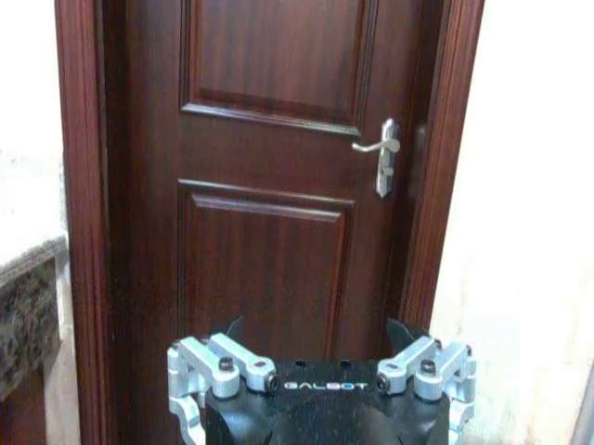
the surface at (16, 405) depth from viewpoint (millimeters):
673
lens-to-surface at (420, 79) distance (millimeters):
705
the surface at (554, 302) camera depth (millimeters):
769
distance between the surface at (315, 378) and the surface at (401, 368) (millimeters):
37
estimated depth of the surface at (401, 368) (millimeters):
127
